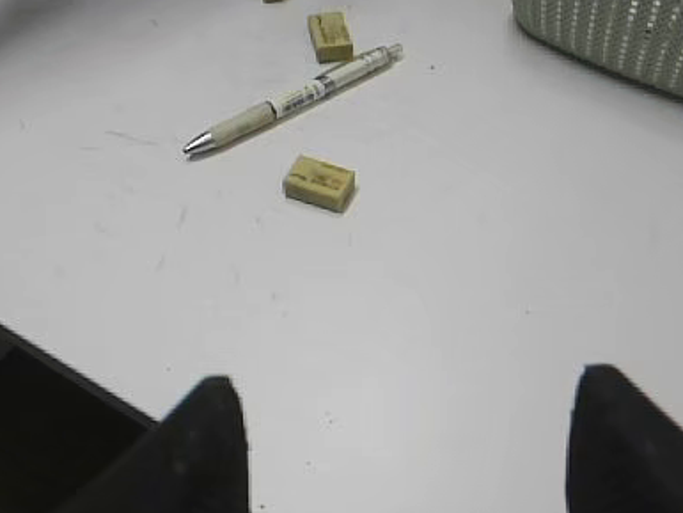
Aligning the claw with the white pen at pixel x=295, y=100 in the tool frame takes 5.8 cm to the left and 4.8 cm down.
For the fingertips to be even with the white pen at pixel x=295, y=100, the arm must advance 37.9 cm.
